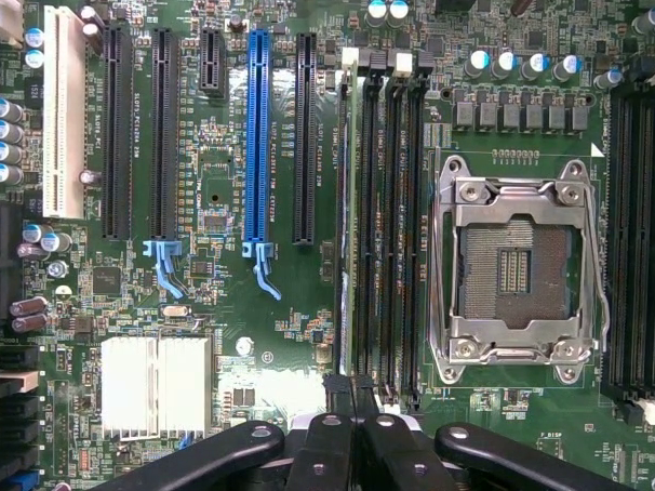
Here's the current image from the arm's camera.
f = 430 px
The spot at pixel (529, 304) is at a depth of 191mm.
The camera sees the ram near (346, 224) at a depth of 190mm.
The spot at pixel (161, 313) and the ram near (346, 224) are 92mm apart.
